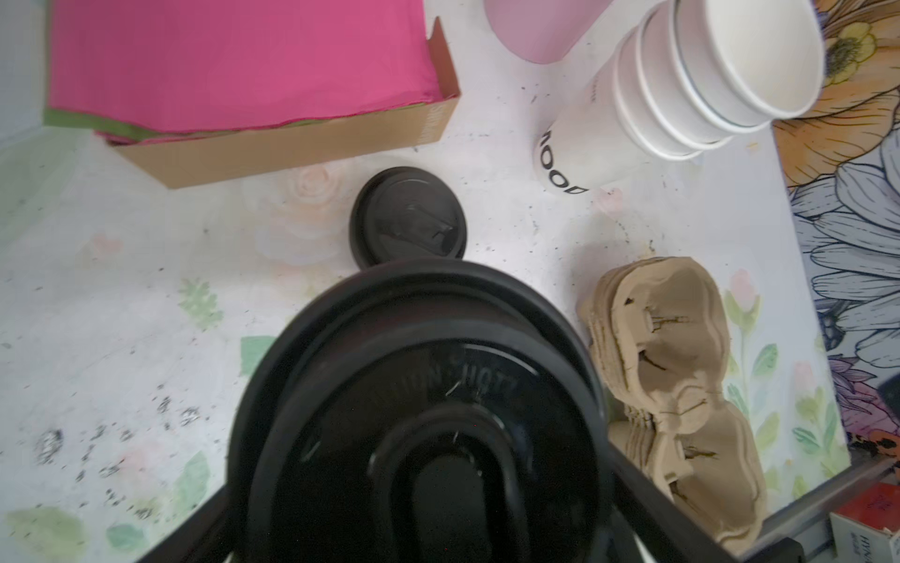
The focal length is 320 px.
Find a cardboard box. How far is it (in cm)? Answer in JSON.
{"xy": [245, 153], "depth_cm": 20.3}
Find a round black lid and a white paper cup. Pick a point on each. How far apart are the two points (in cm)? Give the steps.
Round black lid: pixel (408, 219), depth ≈ 22.5 cm
White paper cup: pixel (686, 110), depth ≈ 17.3 cm
Gap across the image ≈ 16.5 cm
Depth gap = 22.5 - 17.3 = 5.2 cm
Distance = sqrt(gap across the image^2 + depth gap^2) = sqrt(16.5^2 + 5.2^2) = 17.3 cm
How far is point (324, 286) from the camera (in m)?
0.239
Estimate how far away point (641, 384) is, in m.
0.257
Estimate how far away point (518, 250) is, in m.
0.290
